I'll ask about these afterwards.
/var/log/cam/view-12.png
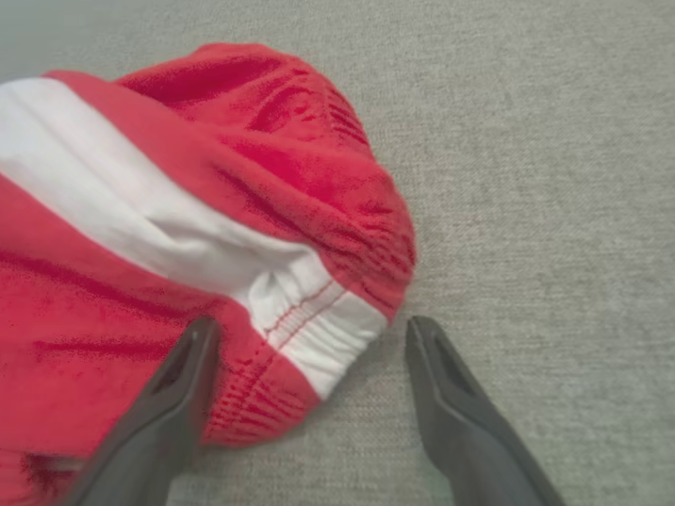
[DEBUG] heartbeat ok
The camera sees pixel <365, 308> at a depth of 9.4 centimetres.
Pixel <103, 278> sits 9.2 centimetres from the camera.
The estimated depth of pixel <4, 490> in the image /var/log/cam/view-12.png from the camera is 8.3 centimetres.
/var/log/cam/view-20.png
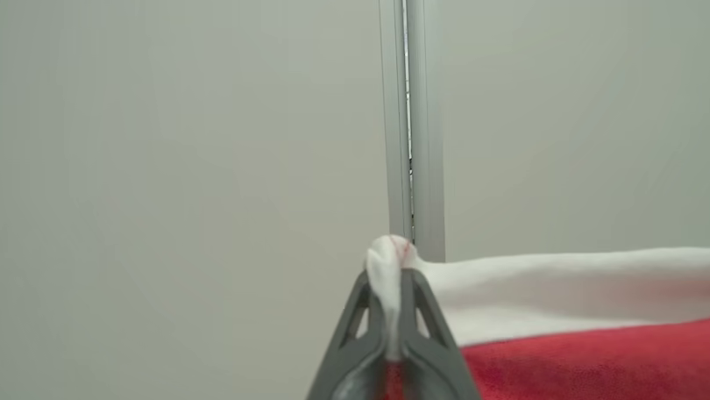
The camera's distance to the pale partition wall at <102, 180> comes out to 45.3 centimetres.
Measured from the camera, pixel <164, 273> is 46.5 centimetres away.
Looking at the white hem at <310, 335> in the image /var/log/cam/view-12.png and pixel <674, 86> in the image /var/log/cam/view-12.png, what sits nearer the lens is the white hem at <310, 335> in the image /var/log/cam/view-12.png.
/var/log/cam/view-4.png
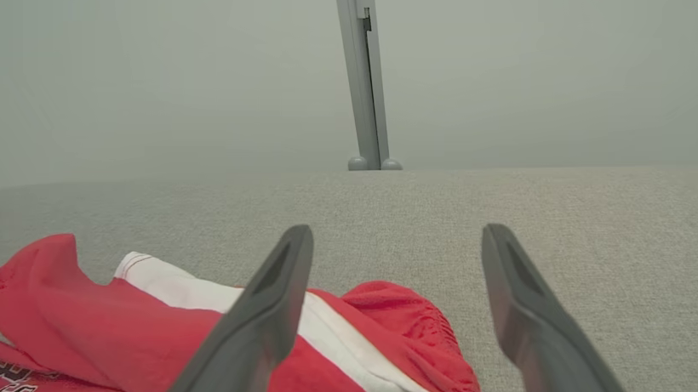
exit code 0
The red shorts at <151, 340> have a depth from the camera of 21.2 centimetres.
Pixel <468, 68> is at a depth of 66.8 centimetres.
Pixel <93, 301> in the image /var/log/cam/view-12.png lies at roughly 9.6 centimetres from the camera.
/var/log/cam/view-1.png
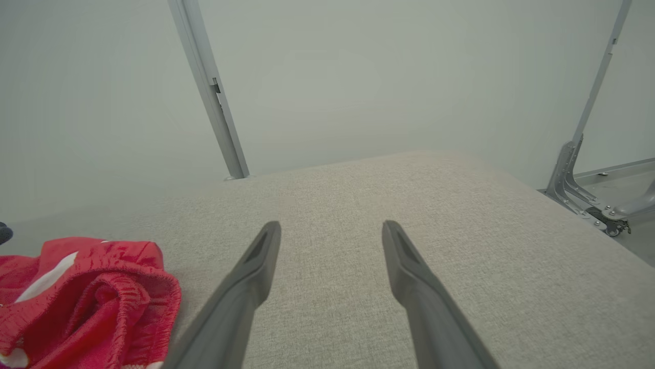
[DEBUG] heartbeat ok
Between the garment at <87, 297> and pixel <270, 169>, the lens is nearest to the garment at <87, 297>.
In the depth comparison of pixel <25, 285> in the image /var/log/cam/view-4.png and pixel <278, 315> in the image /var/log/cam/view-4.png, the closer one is pixel <278, 315> in the image /var/log/cam/view-4.png.
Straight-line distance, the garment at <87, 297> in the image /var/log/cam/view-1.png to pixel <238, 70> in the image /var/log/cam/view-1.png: 57.8 centimetres.
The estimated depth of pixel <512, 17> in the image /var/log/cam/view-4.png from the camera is 61.4 centimetres.
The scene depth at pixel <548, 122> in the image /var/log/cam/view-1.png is 75.3 centimetres.
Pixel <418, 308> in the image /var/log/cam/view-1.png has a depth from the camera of 7.2 centimetres.
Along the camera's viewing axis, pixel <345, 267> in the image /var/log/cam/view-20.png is 51.5 centimetres out.
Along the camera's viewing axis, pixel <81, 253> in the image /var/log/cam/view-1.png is 17.8 centimetres out.
